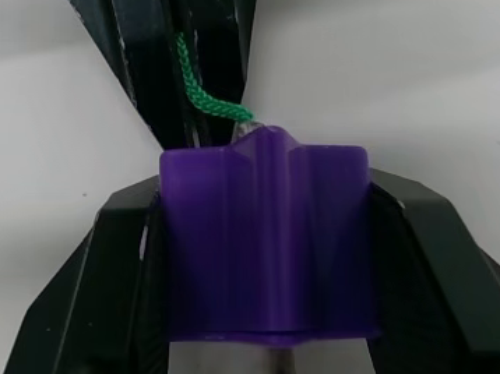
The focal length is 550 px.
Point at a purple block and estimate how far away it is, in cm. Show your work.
Pixel: (266, 211)
Edges: (261, 129), (274, 345)
Apparent size = √((274 - 261)² + (345 - 129)²) = 216 px
Physical size ≈ 3.0 cm
Depth = focal length · physical size / apparent size = 550 · 3.0 / 216 = 7.6 cm
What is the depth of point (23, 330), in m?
0.063
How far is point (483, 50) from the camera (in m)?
0.107
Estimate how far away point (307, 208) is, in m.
0.079
